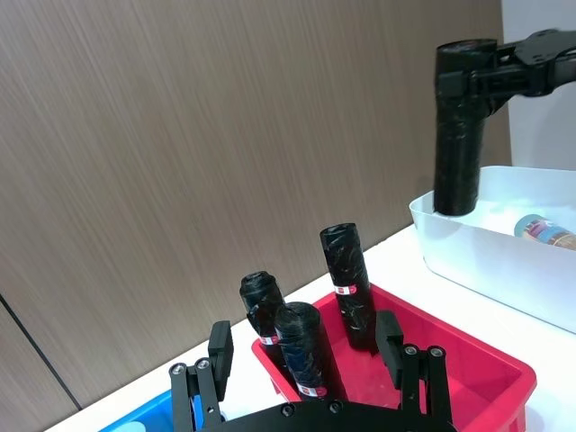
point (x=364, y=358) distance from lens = 449 mm
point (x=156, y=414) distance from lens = 374 mm
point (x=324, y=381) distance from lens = 304 mm
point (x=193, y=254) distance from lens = 547 mm
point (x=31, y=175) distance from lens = 435 mm
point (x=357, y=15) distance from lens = 596 mm
